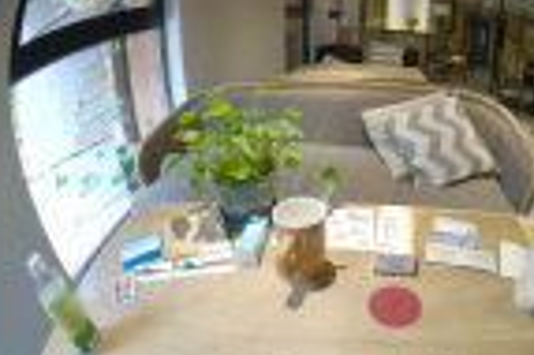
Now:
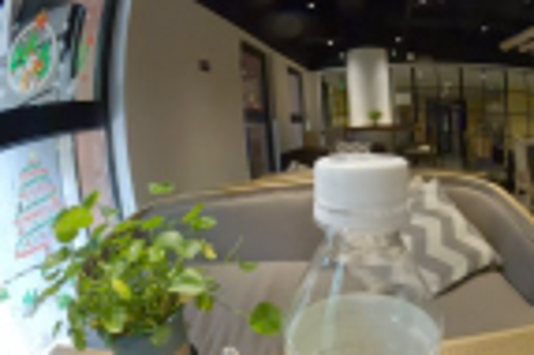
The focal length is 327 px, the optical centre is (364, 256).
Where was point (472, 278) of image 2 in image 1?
[473, 179]
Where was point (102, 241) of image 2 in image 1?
[234, 121]
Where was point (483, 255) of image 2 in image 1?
[485, 163]
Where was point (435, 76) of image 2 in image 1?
out of view
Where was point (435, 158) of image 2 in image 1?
[465, 69]
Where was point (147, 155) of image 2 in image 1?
[198, 49]
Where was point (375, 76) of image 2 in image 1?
out of view
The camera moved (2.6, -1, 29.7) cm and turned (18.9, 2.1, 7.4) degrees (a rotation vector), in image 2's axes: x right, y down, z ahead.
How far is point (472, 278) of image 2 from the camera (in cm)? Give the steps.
In image 1: (473, 179)
Lens distortion: too large to triangulate
Depth ≈ 113.1 cm
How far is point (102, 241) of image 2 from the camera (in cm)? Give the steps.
In image 1: (234, 121)
Lens distortion: too large to triangulate
Depth ≈ 32.1 cm
